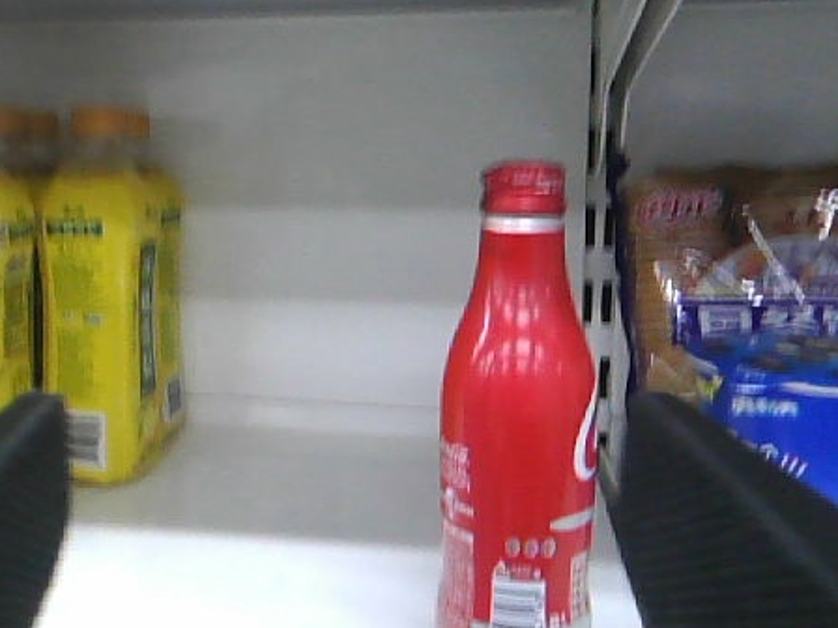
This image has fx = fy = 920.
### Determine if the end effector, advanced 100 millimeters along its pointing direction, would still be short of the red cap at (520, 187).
yes

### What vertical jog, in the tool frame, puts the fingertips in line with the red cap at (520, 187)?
In the gripper frame, the vertical correction needed to align with the red cap at (520, 187) is 2.2 centimeters down.

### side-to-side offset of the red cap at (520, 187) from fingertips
Compared with the fingertips, the red cap at (520, 187) sits off to the side by 5.8 centimeters to the right.

